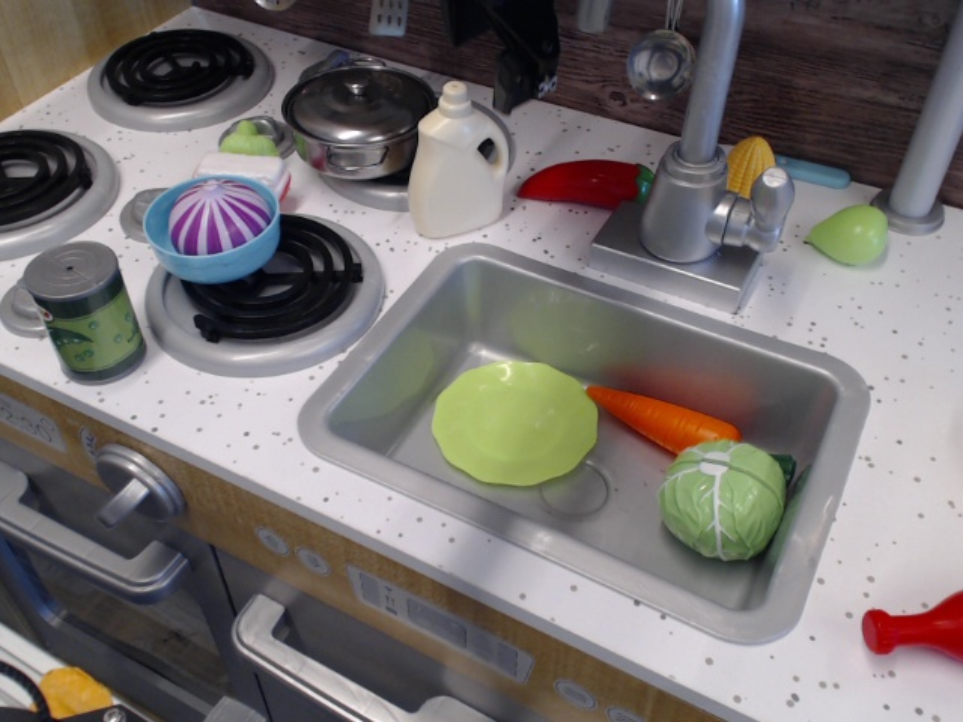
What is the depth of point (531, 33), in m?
0.435
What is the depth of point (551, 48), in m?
0.432
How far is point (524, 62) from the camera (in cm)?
44.6
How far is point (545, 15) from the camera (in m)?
0.438
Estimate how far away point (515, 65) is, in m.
0.446
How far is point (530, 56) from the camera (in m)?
0.443
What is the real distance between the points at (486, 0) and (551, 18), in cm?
3.2
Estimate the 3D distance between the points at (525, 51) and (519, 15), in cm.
1.7
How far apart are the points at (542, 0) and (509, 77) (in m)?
0.039
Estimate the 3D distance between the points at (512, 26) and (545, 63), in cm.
2.5
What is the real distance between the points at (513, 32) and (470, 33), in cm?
8.2
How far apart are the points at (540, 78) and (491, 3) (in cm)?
4.2
